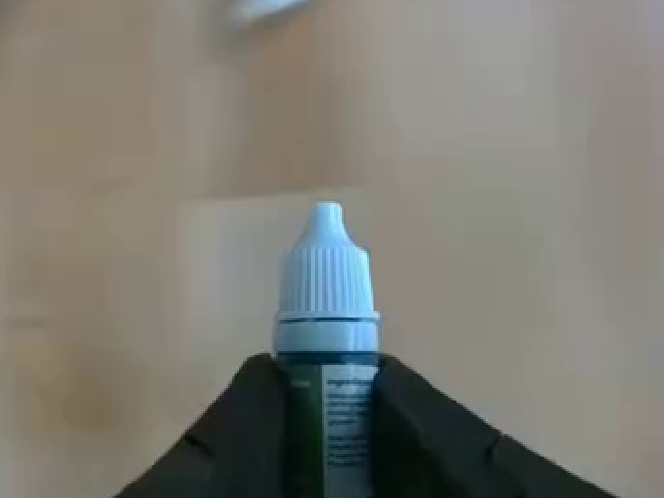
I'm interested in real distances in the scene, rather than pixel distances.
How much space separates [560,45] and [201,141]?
9.1 cm

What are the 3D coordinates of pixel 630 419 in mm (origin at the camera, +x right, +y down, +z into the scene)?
(69, 40, 150)

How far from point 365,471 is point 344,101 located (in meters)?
0.093

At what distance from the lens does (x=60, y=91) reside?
0.149 m

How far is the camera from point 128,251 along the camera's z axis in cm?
14.6

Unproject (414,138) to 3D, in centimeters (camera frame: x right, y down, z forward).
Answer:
(1.9, -2.7, 15.5)

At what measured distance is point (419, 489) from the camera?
7.8 cm

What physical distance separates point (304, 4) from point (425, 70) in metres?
0.034

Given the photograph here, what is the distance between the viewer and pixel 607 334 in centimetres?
15.2

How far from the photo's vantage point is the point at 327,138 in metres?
0.153

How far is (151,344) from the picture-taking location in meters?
0.143

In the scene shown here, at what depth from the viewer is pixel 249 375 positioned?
0.096m

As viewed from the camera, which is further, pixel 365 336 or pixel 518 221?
pixel 518 221

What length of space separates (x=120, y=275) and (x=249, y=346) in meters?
0.035

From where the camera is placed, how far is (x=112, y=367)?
14.2 centimetres

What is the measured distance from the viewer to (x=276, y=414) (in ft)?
0.274

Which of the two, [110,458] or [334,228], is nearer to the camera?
[334,228]

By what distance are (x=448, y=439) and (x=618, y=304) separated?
95mm

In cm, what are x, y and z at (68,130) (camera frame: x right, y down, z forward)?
(-6.4, -2.9, 14.8)

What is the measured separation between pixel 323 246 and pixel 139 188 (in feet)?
0.212

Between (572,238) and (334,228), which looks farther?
(572,238)
